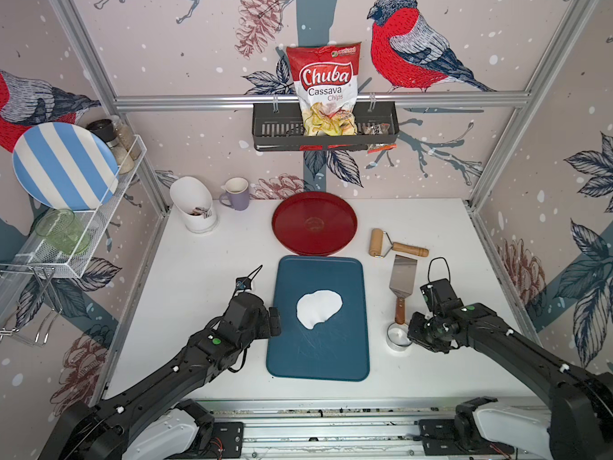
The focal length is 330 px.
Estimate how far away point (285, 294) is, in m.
0.978
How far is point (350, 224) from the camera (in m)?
1.177
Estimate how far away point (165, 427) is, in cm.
57.8
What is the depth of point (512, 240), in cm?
106.5
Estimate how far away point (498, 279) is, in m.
1.047
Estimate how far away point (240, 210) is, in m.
1.211
